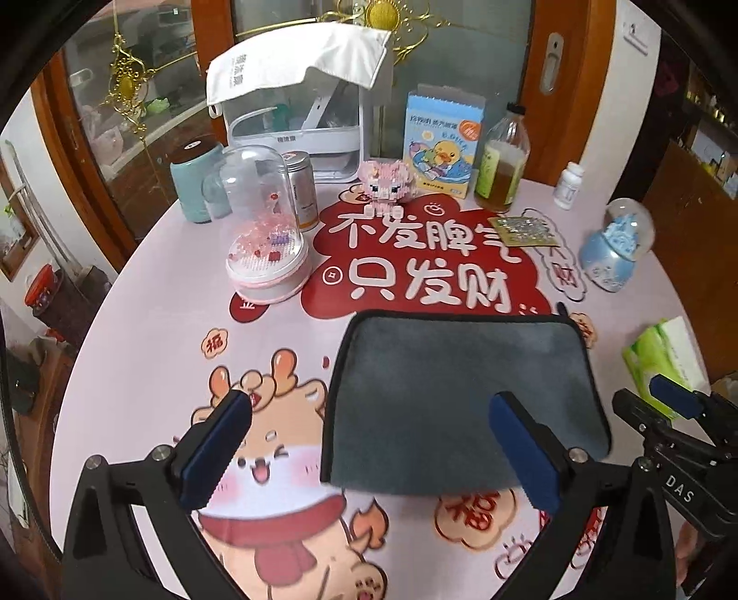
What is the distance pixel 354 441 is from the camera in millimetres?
217

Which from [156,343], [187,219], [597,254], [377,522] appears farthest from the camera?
[187,219]

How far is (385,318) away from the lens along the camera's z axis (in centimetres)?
30.3

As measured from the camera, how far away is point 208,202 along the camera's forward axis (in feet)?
0.77

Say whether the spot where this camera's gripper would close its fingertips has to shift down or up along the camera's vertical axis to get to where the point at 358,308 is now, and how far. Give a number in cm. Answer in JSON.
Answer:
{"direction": "up", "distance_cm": 4.0}

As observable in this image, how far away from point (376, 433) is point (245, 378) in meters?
0.15

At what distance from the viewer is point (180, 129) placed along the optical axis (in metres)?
1.12

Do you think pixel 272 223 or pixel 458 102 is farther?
pixel 458 102

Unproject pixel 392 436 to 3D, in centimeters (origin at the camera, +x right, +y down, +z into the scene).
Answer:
(2.1, 10.6, 22.5)

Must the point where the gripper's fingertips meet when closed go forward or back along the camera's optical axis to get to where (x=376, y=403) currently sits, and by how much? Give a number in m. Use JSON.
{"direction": "forward", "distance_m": 0.117}

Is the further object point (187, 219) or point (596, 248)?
point (187, 219)

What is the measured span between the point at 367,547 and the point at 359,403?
136mm

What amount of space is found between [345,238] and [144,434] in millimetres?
370

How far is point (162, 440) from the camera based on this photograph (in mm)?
225

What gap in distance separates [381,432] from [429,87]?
0.48 meters

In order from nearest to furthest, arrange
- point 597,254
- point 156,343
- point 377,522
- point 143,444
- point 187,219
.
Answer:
1. point 377,522
2. point 143,444
3. point 156,343
4. point 597,254
5. point 187,219

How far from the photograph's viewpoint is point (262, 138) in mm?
387

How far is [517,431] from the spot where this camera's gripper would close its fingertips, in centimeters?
7.1

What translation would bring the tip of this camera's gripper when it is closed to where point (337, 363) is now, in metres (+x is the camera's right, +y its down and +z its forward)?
(-0.027, 0.013, 0.133)

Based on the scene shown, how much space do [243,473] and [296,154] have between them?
38.2 cm

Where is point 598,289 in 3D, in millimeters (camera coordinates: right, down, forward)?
(380, -38, 349)

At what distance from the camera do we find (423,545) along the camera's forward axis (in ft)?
0.60

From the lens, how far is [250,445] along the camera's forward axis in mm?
234

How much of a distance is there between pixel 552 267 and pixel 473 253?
0.14 metres

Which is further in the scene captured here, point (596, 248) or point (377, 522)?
point (596, 248)

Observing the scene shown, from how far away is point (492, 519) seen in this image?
0.626 feet

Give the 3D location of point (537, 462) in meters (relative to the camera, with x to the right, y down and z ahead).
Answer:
(0.054, 0.047, 0.069)
